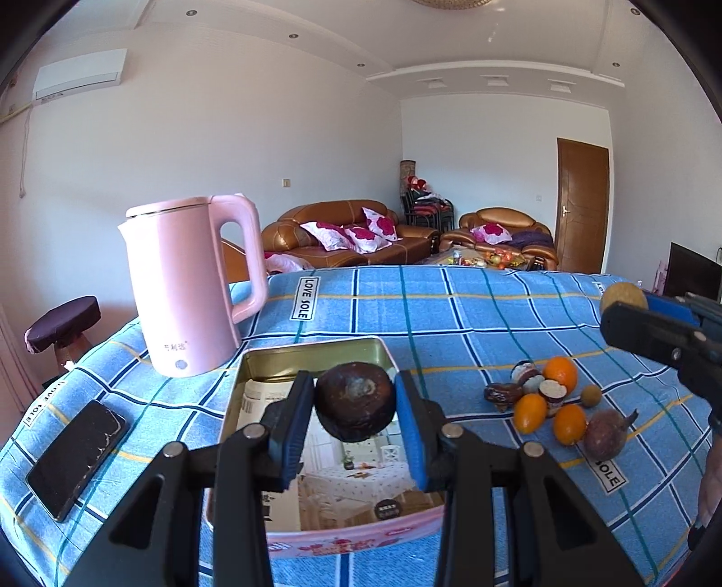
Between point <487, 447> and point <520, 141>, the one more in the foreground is point <487, 447>.
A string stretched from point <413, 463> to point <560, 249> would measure 176.6 inches.
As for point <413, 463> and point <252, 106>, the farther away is point <252, 106>.
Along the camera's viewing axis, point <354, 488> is 6.8 inches out.
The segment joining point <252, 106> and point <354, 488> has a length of 113.4 inches.
